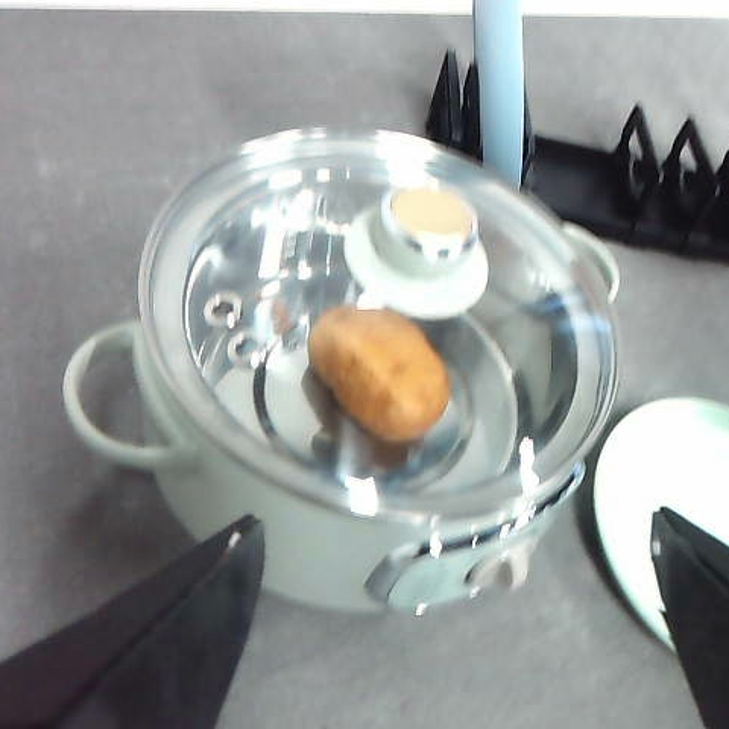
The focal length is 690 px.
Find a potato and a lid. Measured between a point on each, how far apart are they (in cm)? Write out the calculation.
Potato: pixel (372, 356), depth ≈ 37.8 cm
Lid: pixel (318, 220), depth ≈ 41.9 cm
Difference in the image plane ≈ 9.1 cm
Depth difference = 41.9 - 37.8 = 4.1 cm
Total distance = sqrt(difference in the image plane^2 + depth difference^2) = sqrt(9.1^2 + 4.1^2) = 10.0 cm
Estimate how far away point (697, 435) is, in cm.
54.6
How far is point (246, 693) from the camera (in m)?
0.358
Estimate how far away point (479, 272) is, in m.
0.332
